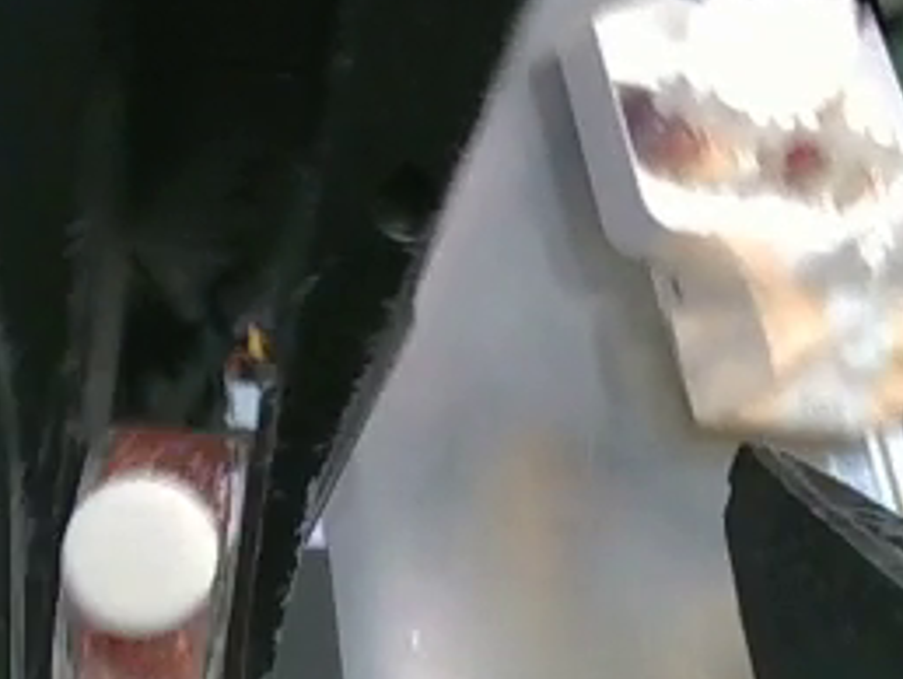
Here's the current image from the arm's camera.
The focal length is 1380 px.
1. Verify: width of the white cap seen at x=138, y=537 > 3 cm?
No
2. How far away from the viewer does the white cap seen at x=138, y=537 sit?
Roughly 14.7 cm
